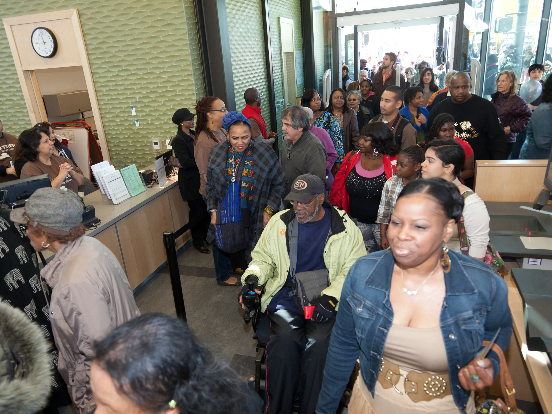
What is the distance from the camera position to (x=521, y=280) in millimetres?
2063

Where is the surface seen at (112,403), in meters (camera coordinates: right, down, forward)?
(-0.40, 0.48, 0.91)

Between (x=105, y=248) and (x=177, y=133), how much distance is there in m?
2.55

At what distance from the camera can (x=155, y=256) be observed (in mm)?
4120

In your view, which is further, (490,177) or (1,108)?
(1,108)

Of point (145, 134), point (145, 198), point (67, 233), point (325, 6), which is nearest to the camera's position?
point (67, 233)

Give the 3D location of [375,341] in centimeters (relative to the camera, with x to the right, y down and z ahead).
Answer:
(36, 49, 138)

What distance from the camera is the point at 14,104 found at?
5.77 meters

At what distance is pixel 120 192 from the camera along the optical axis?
12.6 ft

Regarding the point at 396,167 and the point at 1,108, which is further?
the point at 1,108

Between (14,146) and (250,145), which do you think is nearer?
(250,145)

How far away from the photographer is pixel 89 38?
5.14 m

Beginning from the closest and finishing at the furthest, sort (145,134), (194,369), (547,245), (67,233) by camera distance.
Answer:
(194,369)
(67,233)
(547,245)
(145,134)

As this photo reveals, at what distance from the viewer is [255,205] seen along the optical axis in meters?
3.30

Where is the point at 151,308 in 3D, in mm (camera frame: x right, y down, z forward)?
(-1210, 977, 3629)

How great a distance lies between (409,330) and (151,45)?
16.3 ft

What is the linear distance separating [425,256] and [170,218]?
3566mm

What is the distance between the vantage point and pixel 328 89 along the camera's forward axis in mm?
8307

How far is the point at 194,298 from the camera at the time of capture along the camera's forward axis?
12.3ft

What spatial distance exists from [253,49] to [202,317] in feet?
16.7

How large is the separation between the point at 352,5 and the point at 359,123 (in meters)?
2.79

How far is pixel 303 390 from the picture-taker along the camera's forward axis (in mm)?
2202

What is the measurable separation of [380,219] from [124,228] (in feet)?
7.74
